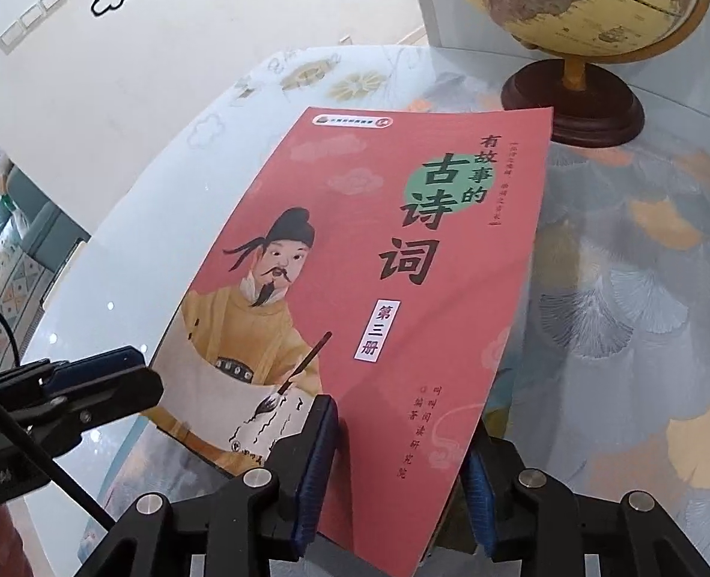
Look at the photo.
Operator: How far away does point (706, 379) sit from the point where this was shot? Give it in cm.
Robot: Approximately 12.8 centimetres.
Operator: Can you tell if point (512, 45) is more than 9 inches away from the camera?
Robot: yes
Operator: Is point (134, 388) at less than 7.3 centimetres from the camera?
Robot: no
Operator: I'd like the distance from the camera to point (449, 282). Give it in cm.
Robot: Point (449, 282) sits about 13.7 centimetres away.
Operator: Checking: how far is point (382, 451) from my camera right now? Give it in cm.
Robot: That's 11.2 centimetres.
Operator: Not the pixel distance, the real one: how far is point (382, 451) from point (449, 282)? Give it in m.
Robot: Roughly 0.066 metres.
